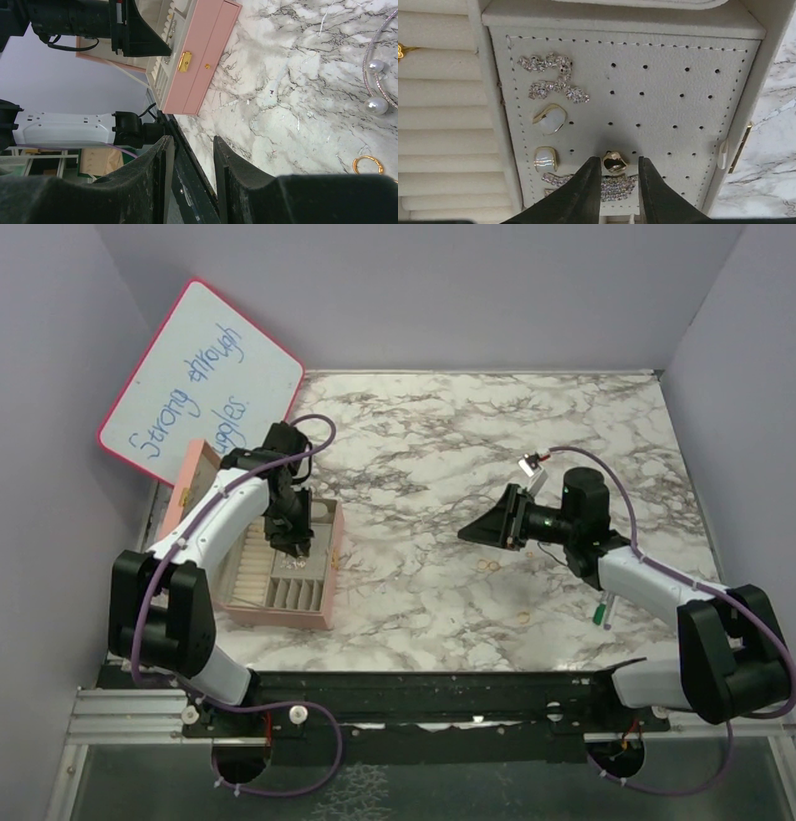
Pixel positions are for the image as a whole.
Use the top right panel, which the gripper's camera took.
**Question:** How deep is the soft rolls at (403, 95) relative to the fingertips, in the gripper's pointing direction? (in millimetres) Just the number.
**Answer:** 10

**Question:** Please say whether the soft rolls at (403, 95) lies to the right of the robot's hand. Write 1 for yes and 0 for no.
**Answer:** 0

